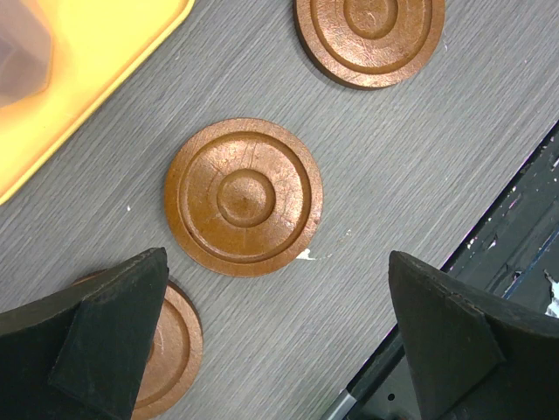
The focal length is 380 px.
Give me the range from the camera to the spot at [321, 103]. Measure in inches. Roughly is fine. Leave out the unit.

11

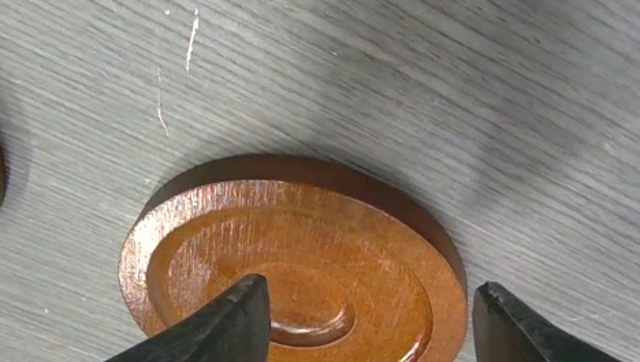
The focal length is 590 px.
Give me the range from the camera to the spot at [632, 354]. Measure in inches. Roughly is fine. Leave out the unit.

7

